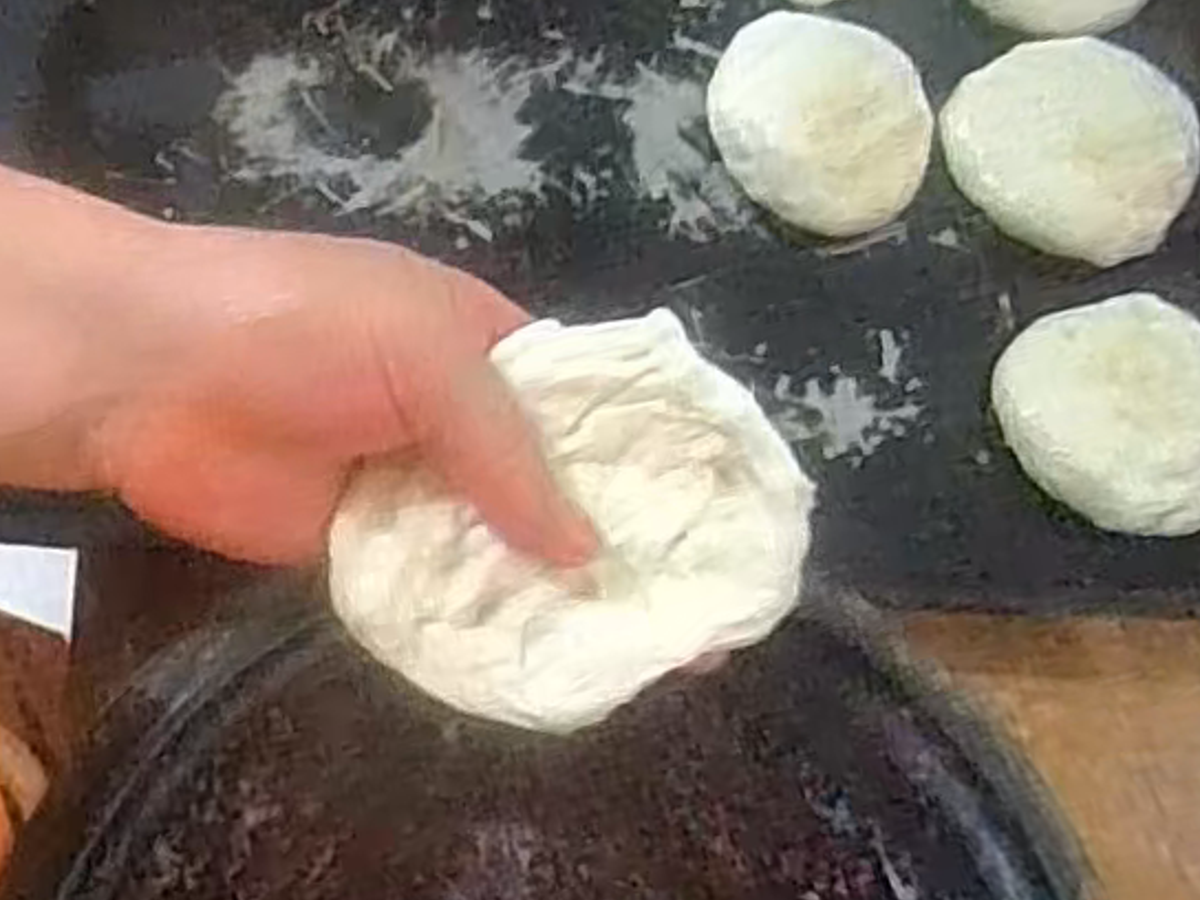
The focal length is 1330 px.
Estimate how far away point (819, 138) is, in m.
0.542
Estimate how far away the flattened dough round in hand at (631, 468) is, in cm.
30.2
